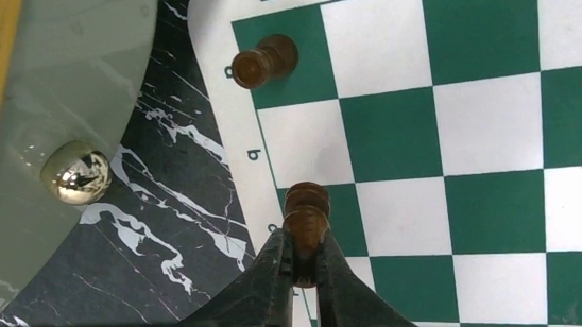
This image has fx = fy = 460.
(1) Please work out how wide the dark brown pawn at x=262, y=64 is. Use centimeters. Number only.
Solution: 1.1
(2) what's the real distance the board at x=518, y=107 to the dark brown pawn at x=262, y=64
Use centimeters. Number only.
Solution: 9.3
